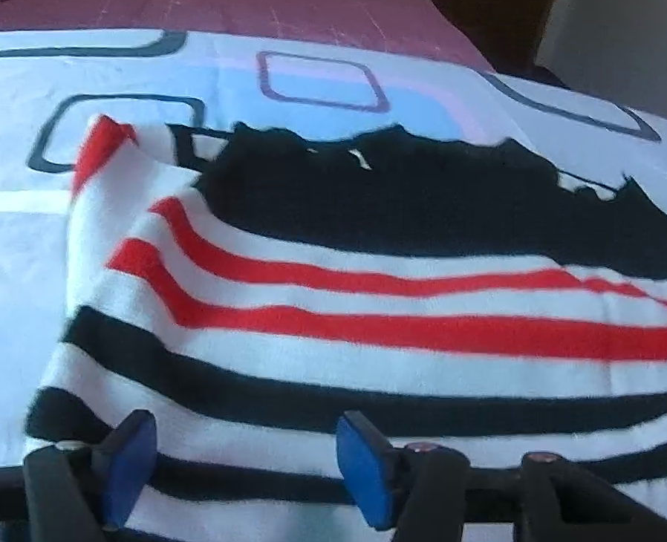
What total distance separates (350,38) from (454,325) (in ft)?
4.04

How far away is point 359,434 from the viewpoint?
12.2 cm

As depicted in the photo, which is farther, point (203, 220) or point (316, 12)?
point (316, 12)

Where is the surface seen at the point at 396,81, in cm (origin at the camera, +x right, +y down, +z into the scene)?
(6.1, -17.3, 48.5)

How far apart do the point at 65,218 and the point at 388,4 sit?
5.501 ft

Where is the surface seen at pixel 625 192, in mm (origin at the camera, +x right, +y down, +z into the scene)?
(232, -62, 389)

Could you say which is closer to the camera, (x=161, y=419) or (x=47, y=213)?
(x=161, y=419)

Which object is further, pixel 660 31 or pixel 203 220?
pixel 660 31

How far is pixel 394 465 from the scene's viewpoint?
10.3 cm

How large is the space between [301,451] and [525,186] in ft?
0.87

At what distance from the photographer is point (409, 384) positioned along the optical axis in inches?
7.80

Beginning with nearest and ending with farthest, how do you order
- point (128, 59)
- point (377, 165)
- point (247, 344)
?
point (247, 344) < point (377, 165) < point (128, 59)

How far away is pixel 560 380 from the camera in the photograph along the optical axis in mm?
213

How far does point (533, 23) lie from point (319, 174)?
11.332 feet

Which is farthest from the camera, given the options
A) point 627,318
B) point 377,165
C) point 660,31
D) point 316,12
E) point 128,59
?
point 660,31

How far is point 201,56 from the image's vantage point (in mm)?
449

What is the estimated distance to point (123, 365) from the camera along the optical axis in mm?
171

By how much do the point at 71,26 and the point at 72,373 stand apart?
138.6 cm

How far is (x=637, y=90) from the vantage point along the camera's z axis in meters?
2.52

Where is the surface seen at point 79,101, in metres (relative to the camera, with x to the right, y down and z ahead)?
(-0.177, -0.124, 0.351)

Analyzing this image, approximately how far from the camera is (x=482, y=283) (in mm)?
238

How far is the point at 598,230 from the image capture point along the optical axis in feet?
1.13

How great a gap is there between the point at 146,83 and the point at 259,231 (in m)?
0.21
